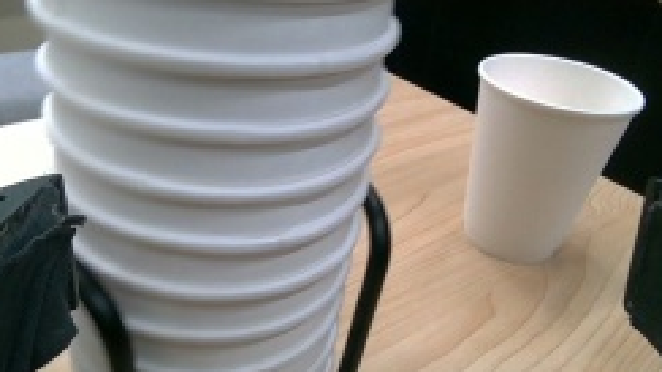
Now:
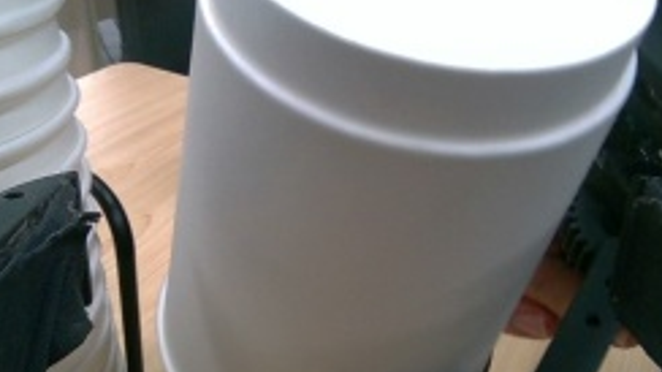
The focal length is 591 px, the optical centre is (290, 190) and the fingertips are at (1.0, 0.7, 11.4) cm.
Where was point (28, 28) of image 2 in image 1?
out of view
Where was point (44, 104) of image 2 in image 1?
[357, 90]
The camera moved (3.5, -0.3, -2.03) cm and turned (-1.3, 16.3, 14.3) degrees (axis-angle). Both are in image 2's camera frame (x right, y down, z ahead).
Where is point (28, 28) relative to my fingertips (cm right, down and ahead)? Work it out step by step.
In image 1: out of view, so can't triangulate
Estimated depth ≈ 14.0 cm
Right of the camera = (x − centre x) × depth ÷ focal length = (28 − 290) × 14.0 ÷ 591 = -6.2 cm
Down from the camera = (y − centre y) × depth ÷ focal length = (28 − 190) × 14.0 ÷ 591 = -3.8 cm
Offset = (right, down, depth) − fingertips = (-6.2, -3.8, 14.0) − (1.0, 0.7, 11.4) = (-7.2, -4.5, 2.6) cm
Between the fingers? no
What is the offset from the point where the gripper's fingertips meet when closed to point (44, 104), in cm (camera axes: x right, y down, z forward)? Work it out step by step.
In image 1: (357, 90)
Lens distortion: small
Corrected for the turn = (357, 90) rotated by (1.3, -16.3, -14.3) degrees = (160, 82)
Disparity in x = 160 − 44 = 116 px
Pixels from centre = 160 − 290 = -130 px
Depth = (focal length × move right − pixels from centre × move ahead) ÷ disparity = (591 × 3.5 − (-130) × (-2.03)) ÷ 116 = (2068.5 − 263.9) ÷ 116 = 1804.6 ÷ 116 = 15.6 cm
Right of the camera = (x − centre x) × depth ÷ focal length = (44 − 290) × 15.6 ÷ 591 = -6.5 cm
Down from the camera = (y − centre y) × depth ÷ focal length = (104 − 190) × 15.6 ÷ 591 = -2.3 cm
Offset = (right, down, depth) − fingertips = (-6.5, -2.3, 15.6) − (1.0, 0.7, 11.4) = (-7.5, -3.0, 4.2) cm
Between the fingers? no
